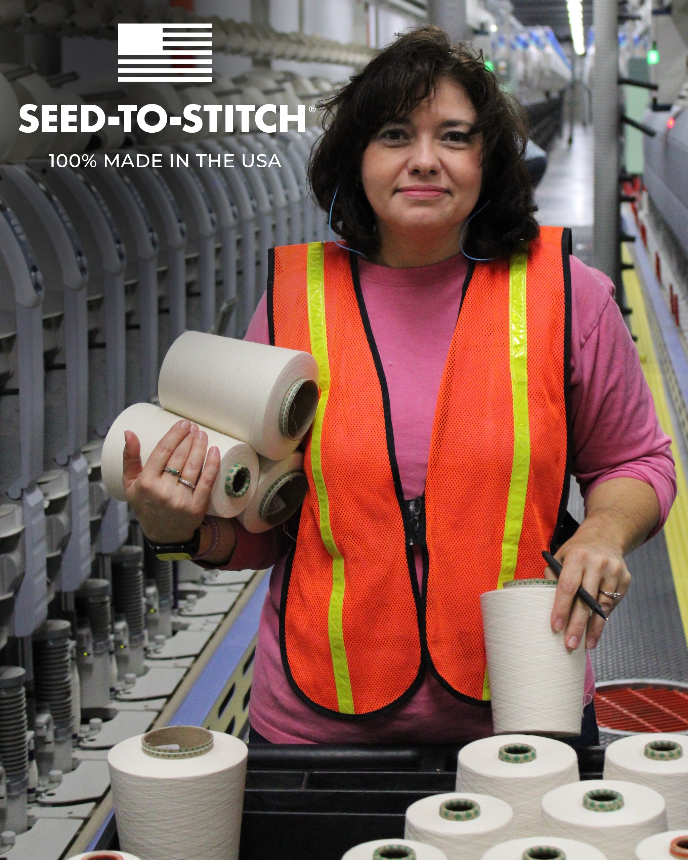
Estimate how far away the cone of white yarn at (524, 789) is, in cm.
119.0
